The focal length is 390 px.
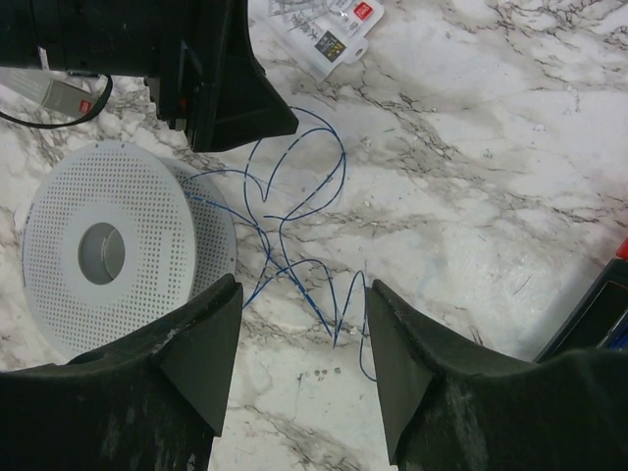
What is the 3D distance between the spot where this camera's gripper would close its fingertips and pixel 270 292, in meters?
0.210

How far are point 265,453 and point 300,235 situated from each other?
0.660 ft

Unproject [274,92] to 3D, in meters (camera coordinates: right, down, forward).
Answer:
(-0.028, -0.096, 0.253)

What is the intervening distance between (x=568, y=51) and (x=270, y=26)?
25.5cm

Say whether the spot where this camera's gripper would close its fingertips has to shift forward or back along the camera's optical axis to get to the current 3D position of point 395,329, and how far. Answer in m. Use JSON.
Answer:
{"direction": "back", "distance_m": 0.057}

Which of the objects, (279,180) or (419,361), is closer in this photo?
(419,361)

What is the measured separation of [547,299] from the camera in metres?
0.283

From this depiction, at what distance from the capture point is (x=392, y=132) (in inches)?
12.81

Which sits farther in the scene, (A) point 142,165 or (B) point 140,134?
(B) point 140,134

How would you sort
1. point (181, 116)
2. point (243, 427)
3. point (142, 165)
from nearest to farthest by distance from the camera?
point (181, 116)
point (142, 165)
point (243, 427)

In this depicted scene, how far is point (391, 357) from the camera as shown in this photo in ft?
0.314

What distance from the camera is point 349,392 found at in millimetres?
326

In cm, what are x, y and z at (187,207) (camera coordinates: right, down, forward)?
(-10.3, -2.5, 30.7)

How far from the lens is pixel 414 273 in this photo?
0.314 m

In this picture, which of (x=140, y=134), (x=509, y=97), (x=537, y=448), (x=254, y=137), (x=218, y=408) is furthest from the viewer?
(x=140, y=134)

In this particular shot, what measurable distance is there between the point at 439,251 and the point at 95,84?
0.416 meters

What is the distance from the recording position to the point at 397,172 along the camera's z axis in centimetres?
32.2

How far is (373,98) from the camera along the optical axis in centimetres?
33.2

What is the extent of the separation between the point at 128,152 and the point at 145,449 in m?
0.312

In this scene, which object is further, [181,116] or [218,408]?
[181,116]

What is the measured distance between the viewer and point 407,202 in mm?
319

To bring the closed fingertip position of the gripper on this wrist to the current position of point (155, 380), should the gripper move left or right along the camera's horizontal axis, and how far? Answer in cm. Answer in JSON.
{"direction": "left", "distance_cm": 2.5}

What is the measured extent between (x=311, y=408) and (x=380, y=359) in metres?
0.252

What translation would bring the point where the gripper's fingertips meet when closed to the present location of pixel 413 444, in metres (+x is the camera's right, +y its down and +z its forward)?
(0.025, 0.022, -0.072)

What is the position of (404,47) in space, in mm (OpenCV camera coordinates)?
(75, -162, 325)

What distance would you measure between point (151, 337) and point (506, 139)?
0.297 m

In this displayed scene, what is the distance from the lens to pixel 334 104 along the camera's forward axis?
34.3 centimetres
